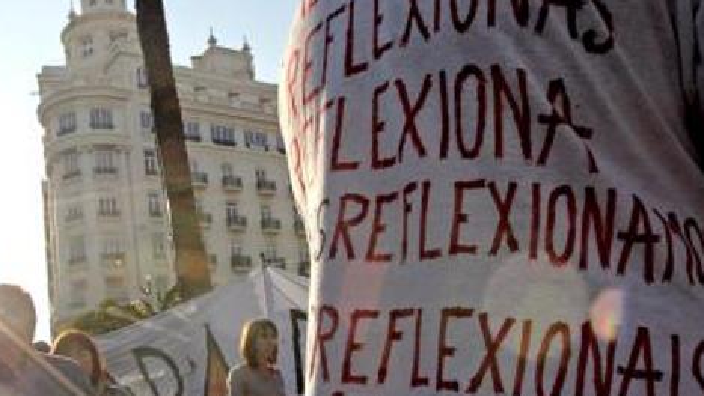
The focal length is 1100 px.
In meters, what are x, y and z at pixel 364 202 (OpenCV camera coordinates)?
(0.01, 0.01, 1.23)

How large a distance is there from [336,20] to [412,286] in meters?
0.40

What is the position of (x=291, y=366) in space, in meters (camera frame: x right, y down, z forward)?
(-0.51, 1.42, 9.28)

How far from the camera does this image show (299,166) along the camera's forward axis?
1497mm

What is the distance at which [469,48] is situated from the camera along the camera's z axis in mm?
1177

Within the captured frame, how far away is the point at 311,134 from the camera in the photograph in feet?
4.56

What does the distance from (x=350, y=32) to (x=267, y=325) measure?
260 inches

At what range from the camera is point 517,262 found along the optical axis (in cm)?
107

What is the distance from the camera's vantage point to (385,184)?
1208 mm

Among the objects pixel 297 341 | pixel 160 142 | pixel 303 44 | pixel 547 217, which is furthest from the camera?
pixel 160 142

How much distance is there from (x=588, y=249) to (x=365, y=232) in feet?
0.84

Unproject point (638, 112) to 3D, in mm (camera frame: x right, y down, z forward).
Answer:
(279, -84, 1105)

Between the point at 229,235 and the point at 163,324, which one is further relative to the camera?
the point at 229,235

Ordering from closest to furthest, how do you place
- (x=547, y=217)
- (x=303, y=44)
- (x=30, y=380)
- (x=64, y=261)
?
(x=547, y=217), (x=303, y=44), (x=30, y=380), (x=64, y=261)

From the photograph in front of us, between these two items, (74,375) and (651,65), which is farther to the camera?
(74,375)

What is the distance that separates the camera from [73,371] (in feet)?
19.4

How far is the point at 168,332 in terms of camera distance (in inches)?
402

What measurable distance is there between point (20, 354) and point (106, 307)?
110ft

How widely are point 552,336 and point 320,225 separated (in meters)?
0.35

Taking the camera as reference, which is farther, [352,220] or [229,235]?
[229,235]

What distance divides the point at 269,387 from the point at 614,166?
6791mm

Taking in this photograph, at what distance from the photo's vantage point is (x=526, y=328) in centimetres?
105

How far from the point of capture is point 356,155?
1.26 meters
